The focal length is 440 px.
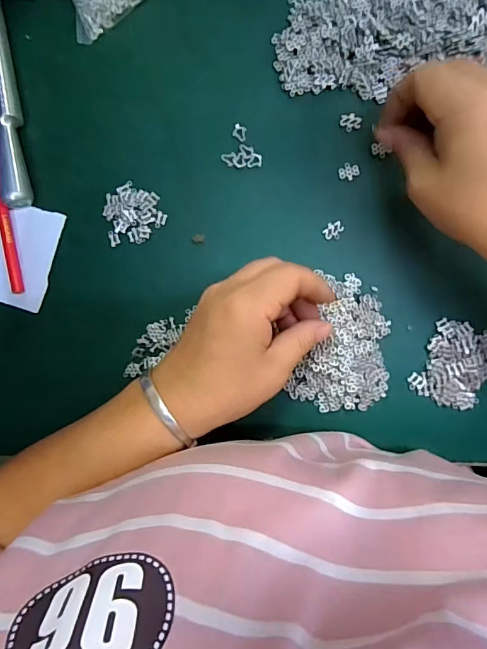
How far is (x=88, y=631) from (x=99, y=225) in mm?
252

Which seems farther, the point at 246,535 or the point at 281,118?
the point at 281,118

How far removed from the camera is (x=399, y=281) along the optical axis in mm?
318

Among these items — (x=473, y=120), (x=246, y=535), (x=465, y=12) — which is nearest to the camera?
(x=246, y=535)

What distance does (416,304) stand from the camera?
12.47 inches

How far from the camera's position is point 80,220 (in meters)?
0.320

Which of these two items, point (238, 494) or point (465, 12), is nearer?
point (238, 494)

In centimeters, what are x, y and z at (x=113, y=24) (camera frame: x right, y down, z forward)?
(-9.6, -22.1, 31.1)

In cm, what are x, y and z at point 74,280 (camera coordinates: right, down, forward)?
(-12.8, -3.3, 32.7)

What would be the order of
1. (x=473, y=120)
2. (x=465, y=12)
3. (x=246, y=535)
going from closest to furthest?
(x=246, y=535)
(x=473, y=120)
(x=465, y=12)

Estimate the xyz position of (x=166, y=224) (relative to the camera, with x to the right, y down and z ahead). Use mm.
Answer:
(-57, -74, 319)

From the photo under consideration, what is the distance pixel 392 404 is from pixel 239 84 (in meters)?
0.252

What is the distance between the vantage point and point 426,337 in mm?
315

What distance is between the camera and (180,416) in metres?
0.241

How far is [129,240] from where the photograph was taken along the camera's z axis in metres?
0.320

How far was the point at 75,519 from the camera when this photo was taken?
19.6cm

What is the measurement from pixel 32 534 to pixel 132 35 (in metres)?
0.328

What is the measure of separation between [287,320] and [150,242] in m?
0.117

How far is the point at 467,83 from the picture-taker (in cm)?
21.8

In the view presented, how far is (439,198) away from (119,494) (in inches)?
8.73

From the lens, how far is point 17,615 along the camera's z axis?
0.508 feet

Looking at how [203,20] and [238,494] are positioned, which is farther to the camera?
[203,20]

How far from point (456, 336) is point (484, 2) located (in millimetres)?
227
